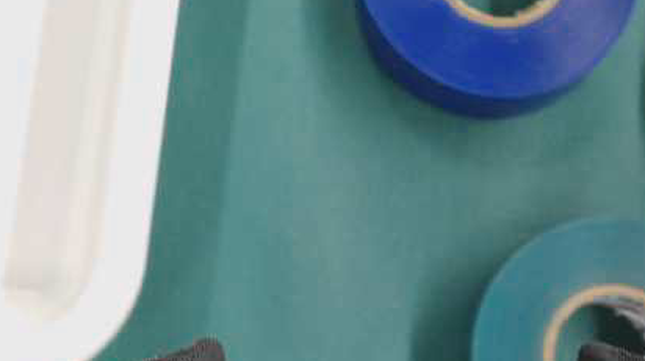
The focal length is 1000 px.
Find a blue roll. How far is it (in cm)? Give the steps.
Location: (475, 63)
Endpoints: (365, 37), (617, 37)
Size in pixels = 617 − 365 = 252 px
True size ≈ 6.6 cm
Depth = focal length × true size / size in pixels = 1000 × 6.6 / 252 = 26.2 cm
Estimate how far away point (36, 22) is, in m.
0.262
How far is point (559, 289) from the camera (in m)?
0.253
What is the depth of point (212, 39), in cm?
26.8
